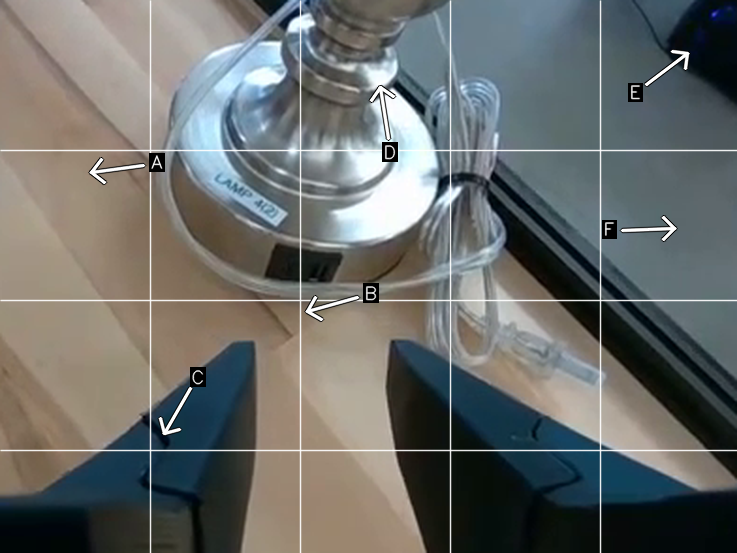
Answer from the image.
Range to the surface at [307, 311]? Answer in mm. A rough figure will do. 263 millimeters.
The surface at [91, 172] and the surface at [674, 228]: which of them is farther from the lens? The surface at [674, 228].
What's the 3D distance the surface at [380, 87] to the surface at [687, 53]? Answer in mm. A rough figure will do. 2490 millimeters.
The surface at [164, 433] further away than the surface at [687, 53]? No.
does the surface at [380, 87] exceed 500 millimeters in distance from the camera No.
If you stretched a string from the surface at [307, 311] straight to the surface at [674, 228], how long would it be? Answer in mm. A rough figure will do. 1786 millimeters.
